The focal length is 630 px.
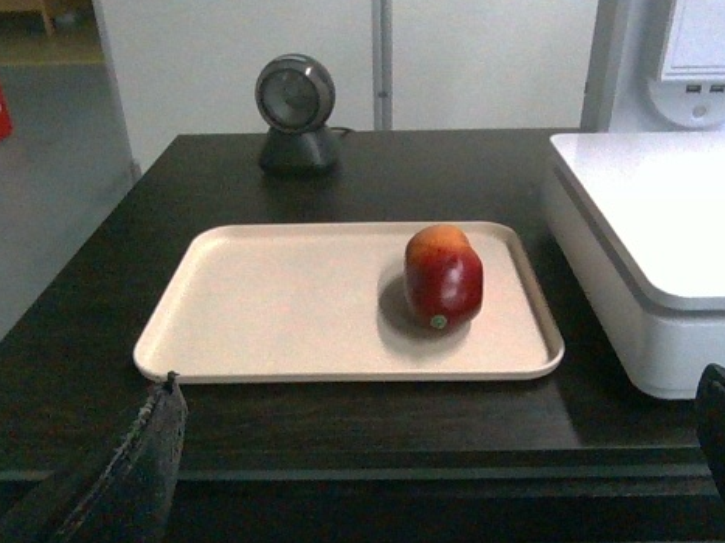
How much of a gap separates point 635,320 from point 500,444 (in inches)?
4.40

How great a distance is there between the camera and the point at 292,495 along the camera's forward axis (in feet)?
1.261

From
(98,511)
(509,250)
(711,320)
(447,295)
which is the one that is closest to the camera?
(98,511)

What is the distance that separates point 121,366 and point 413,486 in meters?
0.222

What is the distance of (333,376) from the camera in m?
0.419

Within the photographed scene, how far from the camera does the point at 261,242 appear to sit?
1.970 feet

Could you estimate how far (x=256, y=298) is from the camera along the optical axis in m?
0.515

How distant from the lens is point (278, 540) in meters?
0.413

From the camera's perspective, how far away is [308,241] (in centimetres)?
59.6

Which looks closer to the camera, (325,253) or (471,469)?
(471,469)

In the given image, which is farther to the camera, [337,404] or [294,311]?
[294,311]

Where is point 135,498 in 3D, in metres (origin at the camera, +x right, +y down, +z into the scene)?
(-0.030, 0.031, 0.084)

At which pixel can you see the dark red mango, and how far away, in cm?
(441, 275), 43.9 cm

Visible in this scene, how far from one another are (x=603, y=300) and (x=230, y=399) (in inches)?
10.34

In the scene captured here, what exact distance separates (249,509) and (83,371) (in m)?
0.156

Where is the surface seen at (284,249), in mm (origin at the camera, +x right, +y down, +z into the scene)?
(-73, -22, 586)

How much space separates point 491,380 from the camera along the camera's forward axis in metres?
0.415

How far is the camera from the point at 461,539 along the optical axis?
41.0 centimetres
